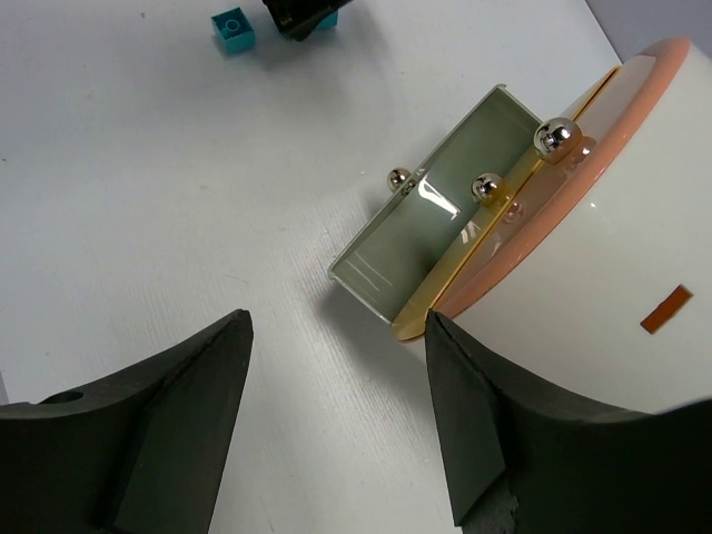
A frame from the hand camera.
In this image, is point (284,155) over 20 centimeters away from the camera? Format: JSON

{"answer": true}

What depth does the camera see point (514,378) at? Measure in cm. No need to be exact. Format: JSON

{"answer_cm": 9}

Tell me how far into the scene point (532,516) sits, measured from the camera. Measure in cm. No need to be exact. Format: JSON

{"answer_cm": 7}

